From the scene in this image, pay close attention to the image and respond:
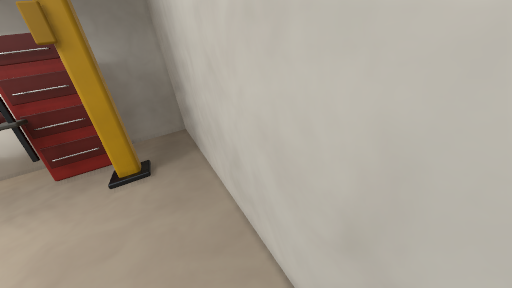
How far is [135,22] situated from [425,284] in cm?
398.6

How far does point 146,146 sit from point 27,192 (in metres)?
1.36

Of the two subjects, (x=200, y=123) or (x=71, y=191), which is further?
(x=71, y=191)

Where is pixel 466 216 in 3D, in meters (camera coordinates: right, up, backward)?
(0.252, -0.087, -0.250)

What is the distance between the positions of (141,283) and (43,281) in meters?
0.65

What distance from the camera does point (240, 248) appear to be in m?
1.19

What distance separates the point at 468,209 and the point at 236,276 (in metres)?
1.04

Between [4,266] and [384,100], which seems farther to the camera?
[4,266]

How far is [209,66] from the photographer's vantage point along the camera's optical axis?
1.07 metres

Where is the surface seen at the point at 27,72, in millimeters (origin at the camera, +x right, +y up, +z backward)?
(-2370, 742, -2171)

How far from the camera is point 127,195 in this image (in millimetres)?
1957

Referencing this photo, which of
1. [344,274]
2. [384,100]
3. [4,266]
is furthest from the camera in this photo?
[4,266]

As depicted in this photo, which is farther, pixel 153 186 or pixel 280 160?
pixel 153 186

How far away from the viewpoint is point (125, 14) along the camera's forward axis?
3.02 metres

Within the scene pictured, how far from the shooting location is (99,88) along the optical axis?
192.0 centimetres

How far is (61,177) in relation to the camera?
254.3cm

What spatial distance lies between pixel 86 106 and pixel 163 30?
1.11 meters

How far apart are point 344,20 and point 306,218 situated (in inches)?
20.25

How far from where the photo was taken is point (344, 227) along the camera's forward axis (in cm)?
47.2

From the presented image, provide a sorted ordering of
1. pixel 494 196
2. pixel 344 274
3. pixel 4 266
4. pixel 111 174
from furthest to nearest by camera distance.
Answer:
pixel 111 174
pixel 4 266
pixel 344 274
pixel 494 196

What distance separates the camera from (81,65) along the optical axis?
5.977 feet

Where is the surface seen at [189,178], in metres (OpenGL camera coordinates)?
(-0.653, -0.339, -2.056)

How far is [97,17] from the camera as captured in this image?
2898 mm
